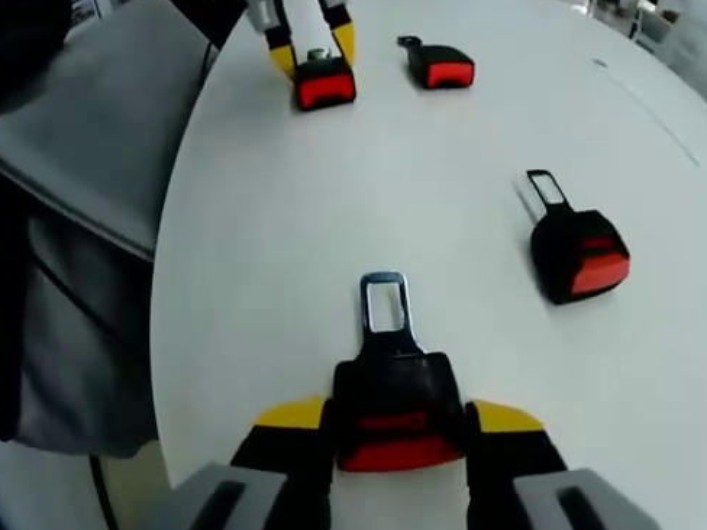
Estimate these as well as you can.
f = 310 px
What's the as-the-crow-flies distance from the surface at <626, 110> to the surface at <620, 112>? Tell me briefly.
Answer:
About 23 millimeters, straight-line.
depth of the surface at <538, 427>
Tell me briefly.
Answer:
Roughly 72 millimeters.
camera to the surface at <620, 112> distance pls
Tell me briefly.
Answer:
Depth: 228 millimeters.
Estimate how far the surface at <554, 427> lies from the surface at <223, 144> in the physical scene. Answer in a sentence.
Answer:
My estimate is 305 millimeters.
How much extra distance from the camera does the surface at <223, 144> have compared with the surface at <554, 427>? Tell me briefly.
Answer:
Looks like 128 millimeters.
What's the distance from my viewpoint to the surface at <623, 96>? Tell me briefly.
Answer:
Roughly 251 millimeters.
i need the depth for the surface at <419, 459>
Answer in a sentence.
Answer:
The depth is 96 millimeters.
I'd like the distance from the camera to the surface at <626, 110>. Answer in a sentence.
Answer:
It's roughly 231 millimeters from the lens.
